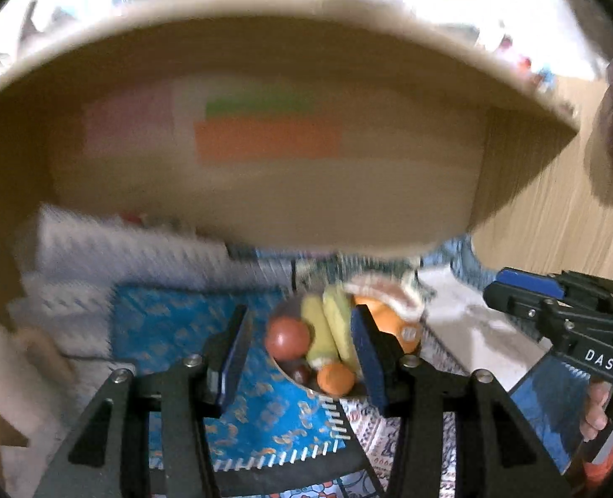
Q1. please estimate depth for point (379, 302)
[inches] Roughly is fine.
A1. Maybe 10 in.

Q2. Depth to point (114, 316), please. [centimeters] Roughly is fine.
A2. About 23 cm.

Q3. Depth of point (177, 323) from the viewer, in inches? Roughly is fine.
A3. Close to 11 in.

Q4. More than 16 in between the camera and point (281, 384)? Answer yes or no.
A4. No

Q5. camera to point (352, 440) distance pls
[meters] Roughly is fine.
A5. Approximately 0.18 m.

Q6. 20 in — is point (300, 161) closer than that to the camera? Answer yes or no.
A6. Yes

